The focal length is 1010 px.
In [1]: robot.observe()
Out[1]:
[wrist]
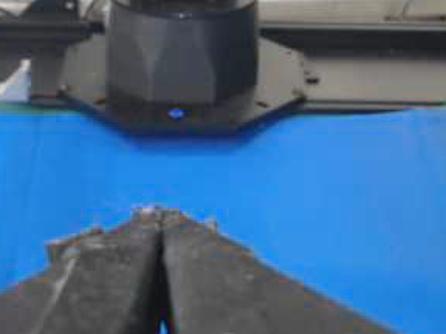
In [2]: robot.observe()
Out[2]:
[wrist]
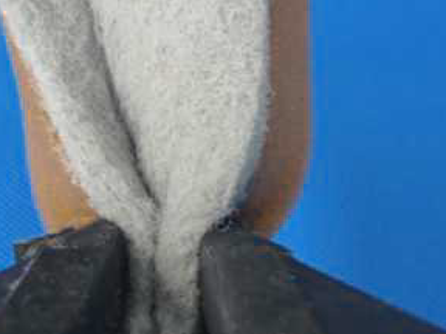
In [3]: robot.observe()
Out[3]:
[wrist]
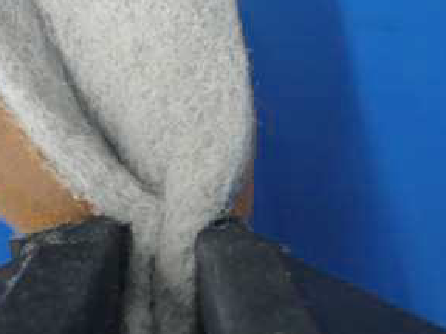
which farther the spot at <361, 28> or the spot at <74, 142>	The spot at <361, 28>.
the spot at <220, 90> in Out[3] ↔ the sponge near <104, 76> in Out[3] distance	2 centimetres.
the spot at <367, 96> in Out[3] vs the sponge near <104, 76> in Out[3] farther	The spot at <367, 96> in Out[3].
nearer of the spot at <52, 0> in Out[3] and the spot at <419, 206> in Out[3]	The spot at <52, 0> in Out[3].
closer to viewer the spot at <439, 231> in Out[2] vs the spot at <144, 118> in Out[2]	The spot at <144, 118> in Out[2].
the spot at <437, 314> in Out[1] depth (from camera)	62 centimetres.
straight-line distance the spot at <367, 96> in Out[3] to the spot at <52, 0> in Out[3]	7 centimetres.
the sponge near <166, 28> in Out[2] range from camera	16 centimetres.
